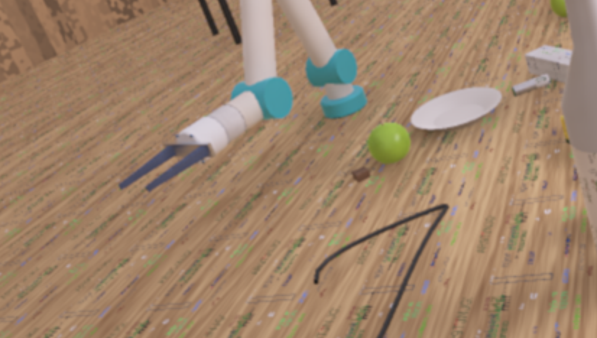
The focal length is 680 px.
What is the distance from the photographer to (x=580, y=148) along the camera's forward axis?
562 mm

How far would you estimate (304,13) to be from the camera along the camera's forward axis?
4.093 ft

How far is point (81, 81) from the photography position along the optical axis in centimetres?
281.3

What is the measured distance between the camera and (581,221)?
731 millimetres

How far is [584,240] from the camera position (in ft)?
2.298

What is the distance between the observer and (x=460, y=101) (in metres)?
1.161
